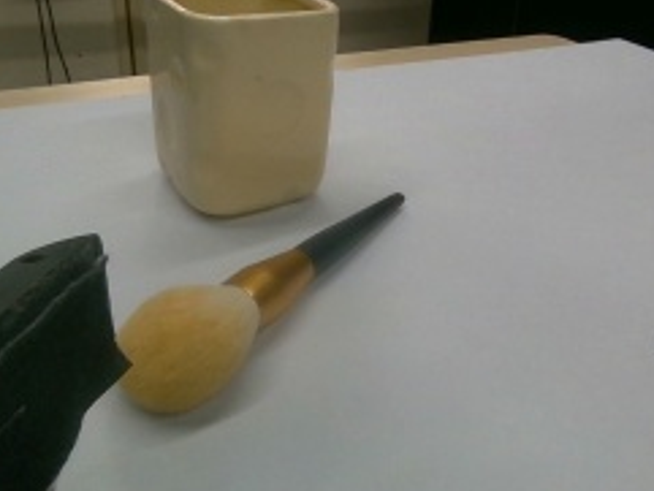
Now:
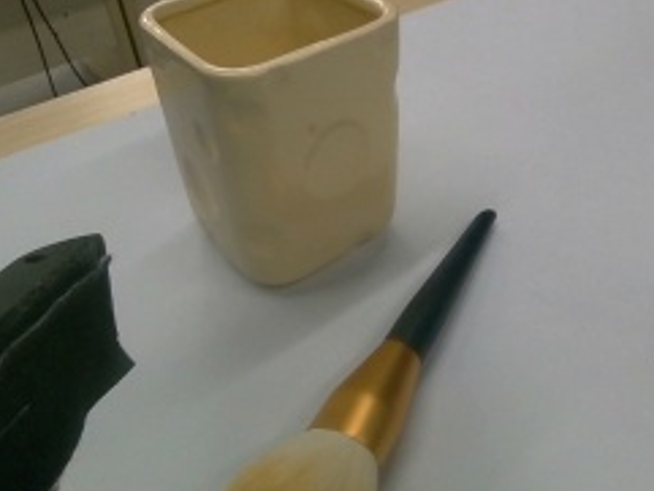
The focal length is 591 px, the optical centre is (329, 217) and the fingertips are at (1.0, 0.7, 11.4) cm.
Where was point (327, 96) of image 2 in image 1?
[274, 56]
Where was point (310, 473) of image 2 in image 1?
[204, 295]
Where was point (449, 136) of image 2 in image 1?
[382, 149]
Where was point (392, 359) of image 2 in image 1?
[292, 258]
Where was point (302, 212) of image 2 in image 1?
[243, 151]
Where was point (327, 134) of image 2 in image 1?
[271, 87]
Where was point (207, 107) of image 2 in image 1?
[182, 46]
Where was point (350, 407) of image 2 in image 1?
[250, 275]
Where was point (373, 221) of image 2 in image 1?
[302, 182]
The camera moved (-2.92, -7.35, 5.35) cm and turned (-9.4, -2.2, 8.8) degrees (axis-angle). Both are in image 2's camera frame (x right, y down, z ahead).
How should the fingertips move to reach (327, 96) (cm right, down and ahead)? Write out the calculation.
In image 1: (274, 56)
Lens distortion: small
Without the rotation = (274, 56) rotated by (9.4, 2.2, -8.8) degrees = (261, -43)
Shift in y = -43 − 96 = -139 px
Pixels from centre = -43 − 217 = -260 px
Depth = (focal length × move down − pixels from centre × move ahead) ÷ shift = (591 × (-7.35) − (-260) × 5.35) ÷ (-139) = (-4343.85 − (-1391)) ÷ (-139) = -2952.85 ÷ (-139) = 21.2 cm
Right of the camera = (x − centre x) × depth ÷ focal length = (327 − 329) × 21.2 ÷ 591 = -0.1 cm
Down from the camera = (y − centre y) × depth ÷ focal length = (96 − 217) × 21.2 ÷ 591 = -4.3 cm
Offset = (right, down, depth) − fingertips = (-0.1, -4.3, 21.2) − (1.0, 0.7, 11.4) = (-1.1, -5.0, 9.8) cm
Between the fingers? no
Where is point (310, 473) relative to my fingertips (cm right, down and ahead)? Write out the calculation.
In image 1: (204, 295)
Lens distortion: small
Without the rotation = (204, 295) rotated by (9.4, 2.2, -8.8) degrees = (234, 214)
Shift in y = 214 − 473 = -259 px
Pixels from centre = 214 − 217 = -3 px
Depth = (focal length × move down − pixels from centre × move ahead) ÷ shift = (591 × (-7.35) − (-3) × 5.35) ÷ (-259) = (-4343.85 − (-16.05)) ÷ (-259) = -4327.8 ÷ (-259) = 16.7 cm
Right of the camera = (x − centre x) × depth ÷ focal length = (310 − 329) × 16.7 ÷ 591 = -0.5 cm
Down from the camera = (y − centre y) × depth ÷ focal length = (473 − 217) × 16.7 ÷ 591 = 7.2 cm
Offset = (right, down, depth) − fingertips = (-0.5, 7.2, 16.7) − (1.0, 0.7, 11.4) = (-1.5, 6.5, 5.3) cm
Between the fingers? no
